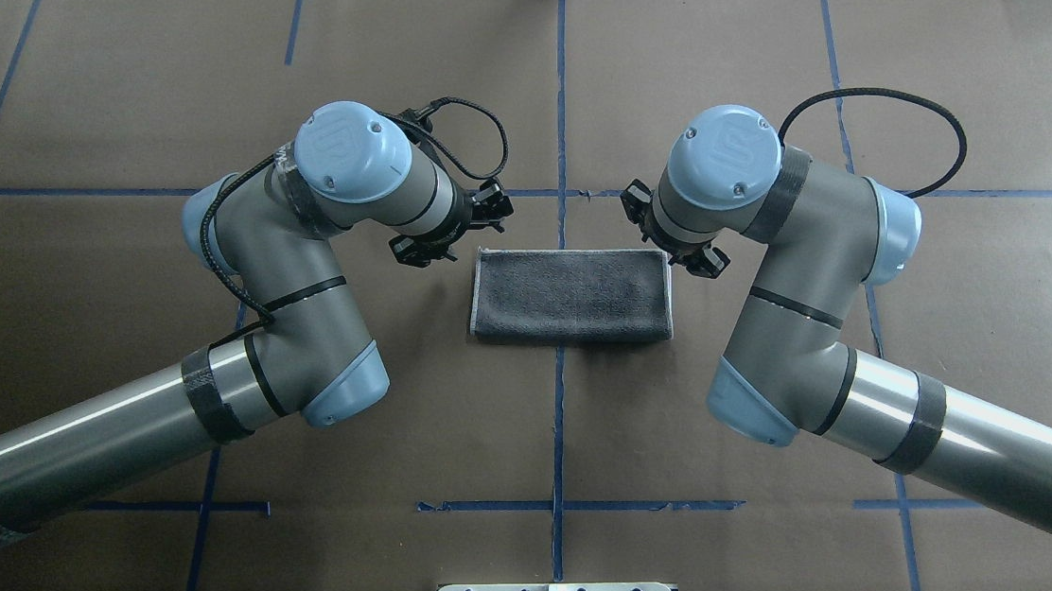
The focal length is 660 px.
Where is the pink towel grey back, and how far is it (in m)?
(539, 295), 0.836 m
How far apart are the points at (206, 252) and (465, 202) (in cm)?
23.9
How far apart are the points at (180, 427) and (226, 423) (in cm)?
3.1
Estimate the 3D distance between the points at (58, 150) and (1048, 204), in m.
1.35
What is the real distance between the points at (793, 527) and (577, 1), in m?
0.79
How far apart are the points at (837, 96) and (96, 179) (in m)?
1.04
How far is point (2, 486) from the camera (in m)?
0.47
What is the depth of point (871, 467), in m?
0.77
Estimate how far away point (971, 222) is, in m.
0.89
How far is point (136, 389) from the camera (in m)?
0.51
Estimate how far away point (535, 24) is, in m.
0.99
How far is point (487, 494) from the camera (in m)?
0.76
